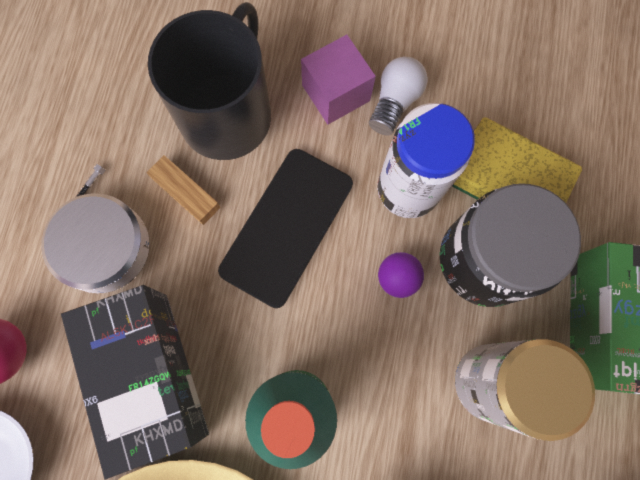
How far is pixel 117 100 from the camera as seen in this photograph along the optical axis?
1.769ft

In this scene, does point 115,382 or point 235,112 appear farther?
point 235,112

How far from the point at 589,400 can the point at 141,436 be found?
0.314 metres

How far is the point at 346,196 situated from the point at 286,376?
204 mm

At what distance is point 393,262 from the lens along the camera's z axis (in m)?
0.471

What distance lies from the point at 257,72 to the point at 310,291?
19.5 centimetres

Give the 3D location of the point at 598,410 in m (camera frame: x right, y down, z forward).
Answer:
(0.243, 0.149, 0.482)

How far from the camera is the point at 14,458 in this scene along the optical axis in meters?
0.464

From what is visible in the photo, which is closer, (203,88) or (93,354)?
(93,354)

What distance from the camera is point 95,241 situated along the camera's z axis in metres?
0.473

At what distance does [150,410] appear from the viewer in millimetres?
409

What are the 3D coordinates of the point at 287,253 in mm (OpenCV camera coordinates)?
(-29, 12, 500)

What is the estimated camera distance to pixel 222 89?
539mm

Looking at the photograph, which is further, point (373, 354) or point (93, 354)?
point (373, 354)

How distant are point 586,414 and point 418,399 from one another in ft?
0.494

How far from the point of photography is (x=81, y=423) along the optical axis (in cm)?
47.5

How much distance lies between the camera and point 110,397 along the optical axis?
41.0 cm
